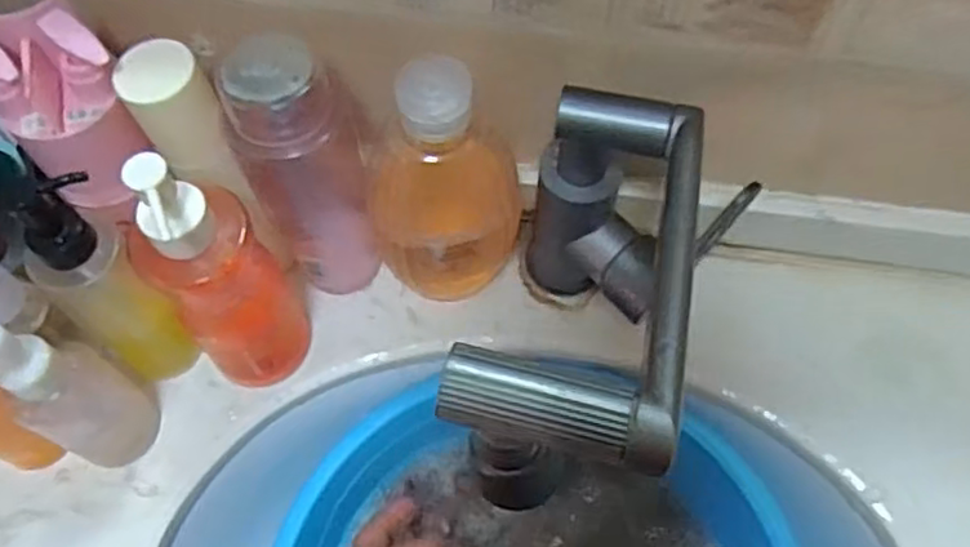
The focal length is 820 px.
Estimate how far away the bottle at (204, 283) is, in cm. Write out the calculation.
Endpoints: (125, 160), (300, 365)
True size: about 14.0 cm
Apparent size = sqrt((300 - 125)^2 + (365 - 160)^2) = 270 px
Distance from the camera = focal length * true size / apparent size = 820 * 14.0 / 270 = 42.5 cm
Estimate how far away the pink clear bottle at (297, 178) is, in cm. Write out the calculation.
Endpoints: (271, 32), (330, 293)
True size: about 14.8 cm
Apparent size = sqrt((330 - 271)^2 + (293 - 32)^2) = 268 px
Distance from the camera = focal length * true size / apparent size = 820 * 14.8 / 268 = 45.3 cm
